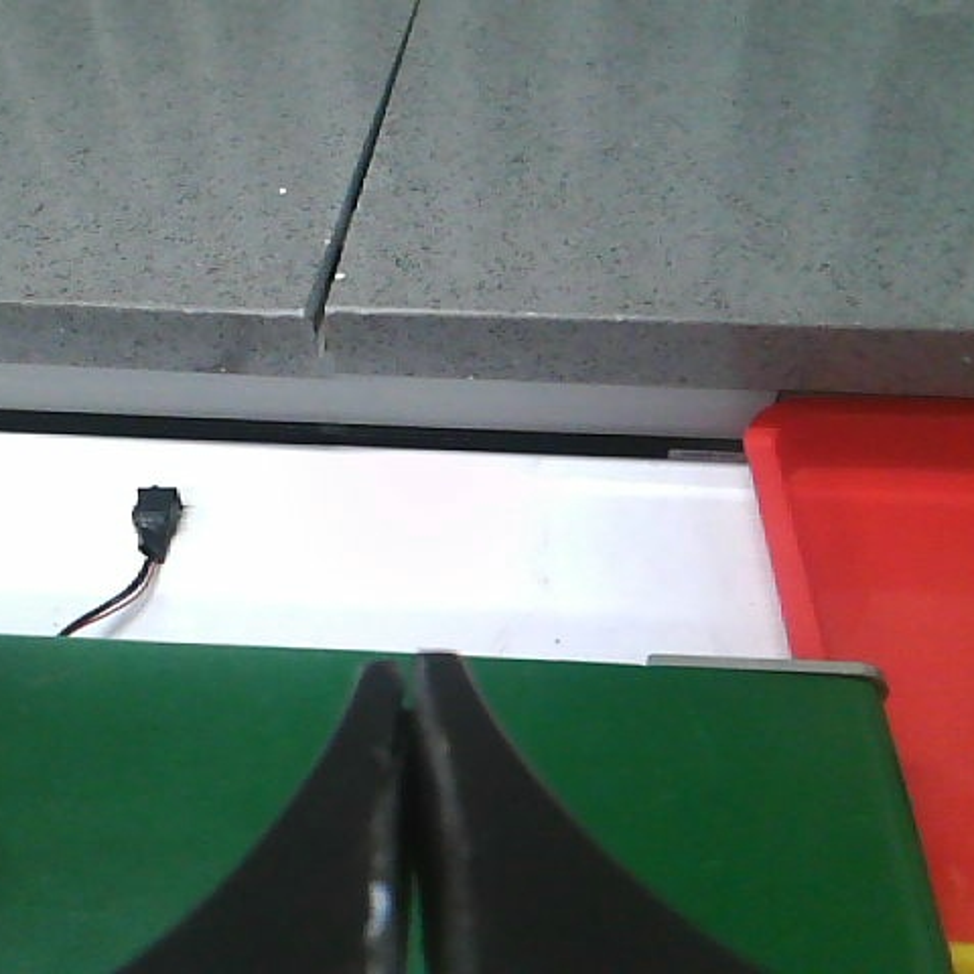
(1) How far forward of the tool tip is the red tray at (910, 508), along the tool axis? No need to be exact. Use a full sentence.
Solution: The remaining forward travel before the fingers are even with the red tray at (910, 508) is 35cm.
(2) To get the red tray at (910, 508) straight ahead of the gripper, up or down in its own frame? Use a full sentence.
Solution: In the tool frame, pointing straight at the red tray at (910, 508) requires the gripper to move down.
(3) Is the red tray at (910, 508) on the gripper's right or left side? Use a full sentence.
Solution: For alignment with the red tray at (910, 508), the direction of travel is right.
